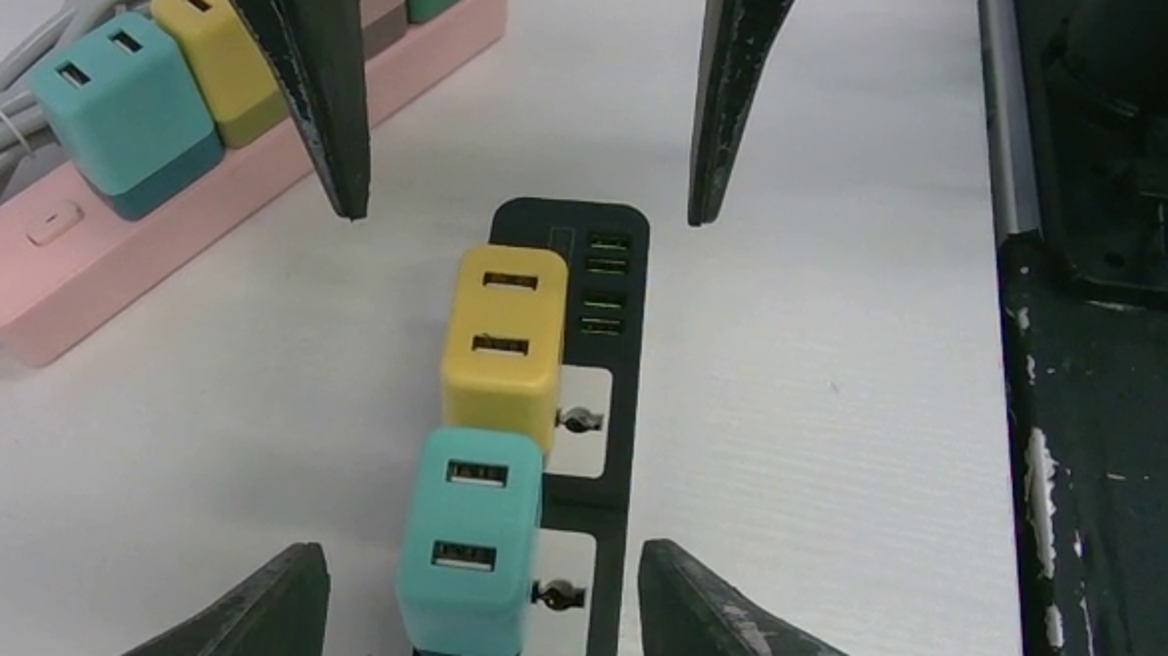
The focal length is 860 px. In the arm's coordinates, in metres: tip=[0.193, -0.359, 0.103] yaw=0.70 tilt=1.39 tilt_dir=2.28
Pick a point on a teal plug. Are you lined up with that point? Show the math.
Teal plug: pixel (465, 559)
Spot straight below the gripper: (491, 592)
Error right in the image ~ -0.005 m
Error up in the image ~ 0.008 m
Image right, in the arm's axes = (cos(yaw), sin(yaw)) = (cos(0.70), sin(0.70)) = (0.765, 0.644)
Image up, in the arm's axes = (-sin(yaw), cos(yaw)) = (-0.644, 0.765)
Move = error right * image right + error up * image up = -0.005 * (0.765, 0.644) + 0.008 * (-0.644, 0.765) = (-0.009, 0.003) m
New position = tip + move = (0.193, -0.359) + (-0.009, 0.003) = (0.184, -0.356) m
Distance to move = sqrt((-0.009)**2 + 0.003**2) = 0.009 m
Lined up (within 0.02 m)? 0.009 < 0.02, so yes
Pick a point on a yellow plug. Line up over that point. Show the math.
Yellow plug: pixel (501, 367)
Spot straight below the gripper: (491, 592)
Error right in the image ~ 0.003 m
Error up in the image ~ 0.050 m
Image right, in the arm's axes = (cos(yaw), sin(yaw)) = (cos(0.70), sin(0.70)) = (0.765, 0.644)
Image up, in the arm's axes = (-sin(yaw), cos(yaw)) = (-0.644, 0.765)
Move = error right * image right + error up * image up = 0.003 * (0.765, 0.644) + 0.050 * (-0.644, 0.765) = (-0.030, 0.040) m
New position = tip + move = (0.193, -0.359) + (-0.030, 0.040) = (0.163, -0.319) m
Distance to move = sqrt((-0.030)**2 + 0.040**2) = 0.050 m
Lined up already (within 0.02 m)? 0.050 >= 0.02, so no
